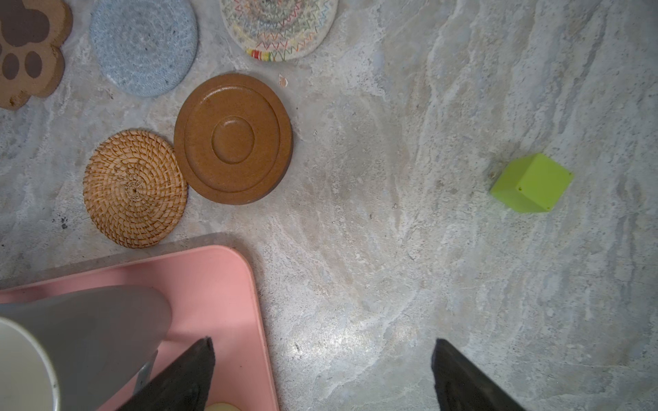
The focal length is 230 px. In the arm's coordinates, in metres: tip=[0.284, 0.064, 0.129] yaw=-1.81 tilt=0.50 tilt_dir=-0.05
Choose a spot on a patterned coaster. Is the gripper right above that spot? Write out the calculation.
Patterned coaster: pixel (279, 30)
Going straight down, the gripper lands at: (333, 280)
Offset right in the image ≈ -0.047 m
Offset up in the image ≈ 0.209 m
Image right, in the arm's axes = (cos(yaw), sin(yaw)) = (cos(-1.81), sin(-1.81)) = (-0.237, -0.972)
Image up, in the arm's axes = (-sin(yaw), cos(yaw)) = (0.972, -0.237)
Move = offset right × image right + offset up × image up = -0.047 × (-0.237, -0.972) + 0.209 × (0.972, -0.237) = (0.214, -0.004) m
Target = tip + move = (0.284, 0.064) + (0.214, -0.004) = (0.498, 0.060) m
Length of the move = √(0.214² + (-0.004)²) = 0.214 m
Lined up (within 0.02 m)? 0.214 ≥ 0.02, so no
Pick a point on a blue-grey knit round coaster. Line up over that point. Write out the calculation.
Blue-grey knit round coaster: pixel (142, 33)
Going straight down, the gripper lands at: (333, 280)
Offset right in the image ≈ -0.183 m
Offset up in the image ≈ 0.220 m
Image right, in the arm's axes = (cos(yaw), sin(yaw)) = (cos(-1.81), sin(-1.81)) = (-0.237, -0.972)
Image up, in the arm's axes = (-sin(yaw), cos(yaw)) = (0.972, -0.237)
Move = offset right × image right + offset up × image up = -0.183 × (-0.237, -0.972) + 0.220 × (0.972, -0.237) = (0.257, 0.126) m
Target = tip + move = (0.284, 0.064) + (0.257, 0.126) = (0.541, 0.190) m
Length of the move = √(0.257² + 0.126²) = 0.286 m
Already lined up (within 0.02 m)? 0.286 ≥ 0.02, so no
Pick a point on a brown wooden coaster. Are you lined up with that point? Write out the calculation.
Brown wooden coaster: pixel (234, 132)
Going straight down, the gripper lands at: (333, 280)
Offset right in the image ≈ -0.090 m
Offset up in the image ≈ 0.126 m
Image right, in the arm's axes = (cos(yaw), sin(yaw)) = (cos(-1.81), sin(-1.81)) = (-0.237, -0.972)
Image up, in the arm's axes = (-sin(yaw), cos(yaw)) = (0.972, -0.237)
Move = offset right × image right + offset up × image up = -0.090 × (-0.237, -0.972) + 0.126 × (0.972, -0.237) = (0.144, 0.058) m
Target = tip + move = (0.284, 0.064) + (0.144, 0.058) = (0.428, 0.122) m
Length of the move = √(0.144² + 0.058²) = 0.155 m
Lined up (within 0.02 m)? 0.155 ≥ 0.02, so no
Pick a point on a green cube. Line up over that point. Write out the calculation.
Green cube: pixel (533, 182)
Going straight down, the gripper lands at: (333, 280)
Offset right in the image ≈ 0.146 m
Offset up in the image ≈ 0.077 m
Image right, in the arm's axes = (cos(yaw), sin(yaw)) = (cos(-1.81), sin(-1.81)) = (-0.237, -0.972)
Image up, in the arm's axes = (-sin(yaw), cos(yaw)) = (0.972, -0.237)
Move = offset right × image right + offset up × image up = 0.146 × (-0.237, -0.972) + 0.077 × (0.972, -0.237) = (0.040, -0.160) m
Target = tip + move = (0.284, 0.064) + (0.040, -0.160) = (0.324, -0.096) m
Length of the move = √(0.040² + (-0.160)²) = 0.165 m
Already lined up (within 0.02 m)? 0.165 ≥ 0.02, so no
